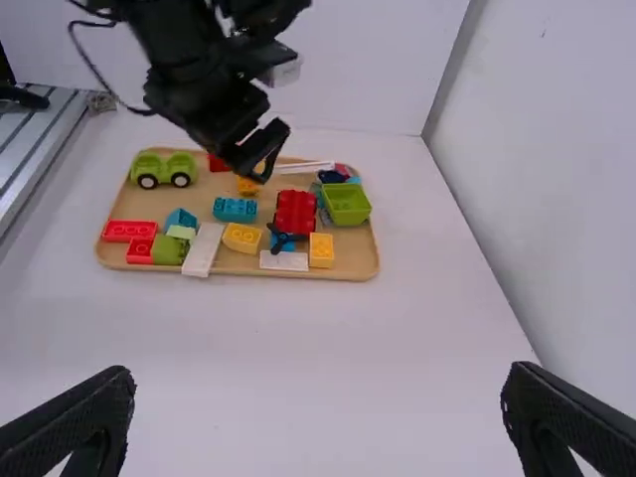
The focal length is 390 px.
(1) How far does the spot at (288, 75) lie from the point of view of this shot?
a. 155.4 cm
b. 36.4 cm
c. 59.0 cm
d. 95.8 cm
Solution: b
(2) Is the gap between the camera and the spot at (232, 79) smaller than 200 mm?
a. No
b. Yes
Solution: a
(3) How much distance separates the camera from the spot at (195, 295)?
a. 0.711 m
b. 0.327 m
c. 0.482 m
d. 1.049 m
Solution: c
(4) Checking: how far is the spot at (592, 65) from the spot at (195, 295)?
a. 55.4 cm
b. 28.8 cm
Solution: a
